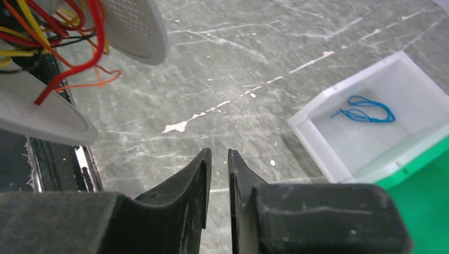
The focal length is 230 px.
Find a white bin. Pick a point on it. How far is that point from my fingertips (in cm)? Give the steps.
Where the fingertips would meet: at (219, 154), depth ≈ 14.9 cm
White bin: at (359, 151), depth ≈ 34.0 cm
Forward = object depth − fingertip depth = 34.0 − 14.9 = 19.1 cm
Right of the fingertips ≈ 20.0 cm
Down from the fingertips ≈ 1.9 cm
Straight-line distance = √(forward² + right² + down²) = √(19.1² + 20.0² + 1.9²) = 27.7 cm
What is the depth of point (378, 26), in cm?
43.9
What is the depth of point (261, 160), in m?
0.331
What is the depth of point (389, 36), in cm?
43.0
